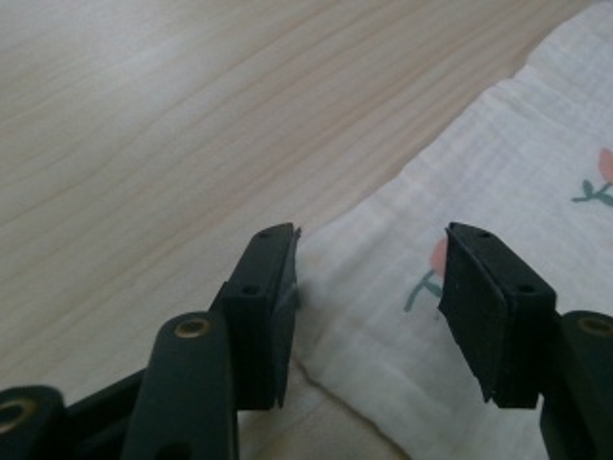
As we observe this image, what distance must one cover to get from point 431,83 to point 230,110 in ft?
0.26

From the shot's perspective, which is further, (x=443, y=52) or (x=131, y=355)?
(x=443, y=52)

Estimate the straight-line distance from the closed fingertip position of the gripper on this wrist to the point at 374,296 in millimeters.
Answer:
15

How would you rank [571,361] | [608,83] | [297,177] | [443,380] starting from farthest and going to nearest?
[608,83] > [297,177] > [443,380] > [571,361]

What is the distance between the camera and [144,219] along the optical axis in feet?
0.43

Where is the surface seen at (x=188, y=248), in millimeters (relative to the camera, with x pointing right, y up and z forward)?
(-35, -5, 127)

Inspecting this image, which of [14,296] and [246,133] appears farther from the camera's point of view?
[246,133]

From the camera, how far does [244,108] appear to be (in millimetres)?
153

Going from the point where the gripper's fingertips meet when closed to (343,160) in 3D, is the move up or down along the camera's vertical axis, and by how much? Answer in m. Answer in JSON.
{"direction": "up", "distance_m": 0.032}

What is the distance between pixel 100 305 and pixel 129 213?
0.03 m

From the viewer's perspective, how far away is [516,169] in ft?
0.47

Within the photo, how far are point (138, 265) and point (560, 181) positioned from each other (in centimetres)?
14.3

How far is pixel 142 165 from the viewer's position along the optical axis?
0.14 metres

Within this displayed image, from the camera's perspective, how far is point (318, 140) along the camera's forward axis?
0.15 m

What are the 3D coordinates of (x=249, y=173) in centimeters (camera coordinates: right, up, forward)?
(-1.9, 1.9, 14.0)

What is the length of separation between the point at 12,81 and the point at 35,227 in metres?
0.07

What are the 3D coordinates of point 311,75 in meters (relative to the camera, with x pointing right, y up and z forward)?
(0.002, 0.060, 0.162)

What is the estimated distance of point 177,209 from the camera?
0.437 feet

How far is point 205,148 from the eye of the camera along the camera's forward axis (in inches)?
5.68

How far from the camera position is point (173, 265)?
0.12 meters

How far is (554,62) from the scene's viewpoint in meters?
0.17

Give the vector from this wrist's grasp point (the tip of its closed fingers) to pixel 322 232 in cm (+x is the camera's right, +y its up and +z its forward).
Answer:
(-1.1, 0.7, 1.8)

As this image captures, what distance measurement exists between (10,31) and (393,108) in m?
0.15

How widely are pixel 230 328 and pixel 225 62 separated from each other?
125 millimetres

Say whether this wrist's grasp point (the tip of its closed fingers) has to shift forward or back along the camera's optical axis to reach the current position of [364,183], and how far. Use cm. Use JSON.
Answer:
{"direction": "forward", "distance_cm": 2.7}

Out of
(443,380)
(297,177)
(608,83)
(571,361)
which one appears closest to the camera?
(571,361)
